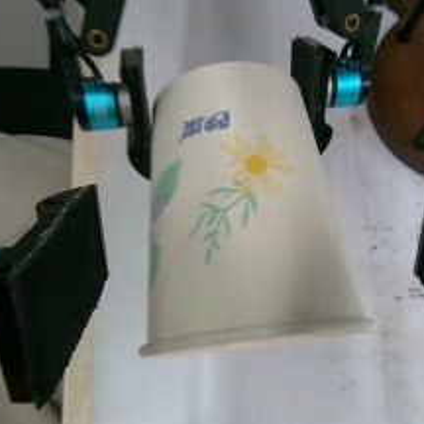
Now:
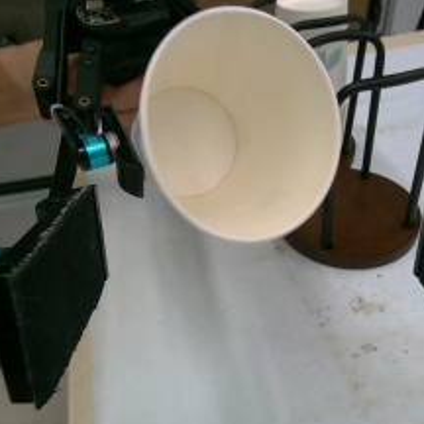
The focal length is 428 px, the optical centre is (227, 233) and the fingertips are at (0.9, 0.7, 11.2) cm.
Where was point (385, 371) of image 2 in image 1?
out of view
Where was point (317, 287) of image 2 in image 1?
[385, 194]
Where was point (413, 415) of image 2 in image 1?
out of view
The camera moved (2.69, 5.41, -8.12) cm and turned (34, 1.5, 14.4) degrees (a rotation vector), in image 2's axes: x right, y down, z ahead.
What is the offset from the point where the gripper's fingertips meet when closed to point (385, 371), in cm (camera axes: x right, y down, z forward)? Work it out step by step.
In image 1: out of view, so can't triangulate
Depth ≈ 24.1 cm
Right of the camera ≈ 9.0 cm
Down from the camera ≈ 7.9 cm
From the fingertips = (right, down, depth) − fingertips = (9.0, 7.9, 24.1) − (0.9, 0.7, 11.2) = (8.1, 7.2, 12.9) cm
Would closing now pinch that exact spot? no
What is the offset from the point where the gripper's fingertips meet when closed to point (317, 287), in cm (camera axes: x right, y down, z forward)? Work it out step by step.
In image 1: (385, 194)
Lens distortion: small
Without the rotation = (385, 194) rotated by (-34, -1.5, -14.4) degrees = (406, 420)
Disparity in y = 420 − 287 = 133 px
Pixels from centre = 420 − 233 = 187 px
Depth = (focal length × move down − pixels from centre × move ahead) / disparity = (428 × 5.41 − 187 × (-8.12)) / 133 = (2315.48 − (-1518.44)) / 133 = 3833.92 / 133 = 28.8 cm
Right of the camera = (x − centre x) × depth / focal length = (317 − 227) × 28.8 / 428 = 6.1 cm
Down from the camera = (y − centre y) × depth / focal length = (287 − 233) × 28.8 / 428 = 3.6 cm
From the fingertips = (right, down, depth) − fingertips = (6.1, 3.6, 28.8) − (0.9, 0.7, 11.2) = (5.2, 2.9, 17.6) cm
Would closing now pinch that exact spot? no
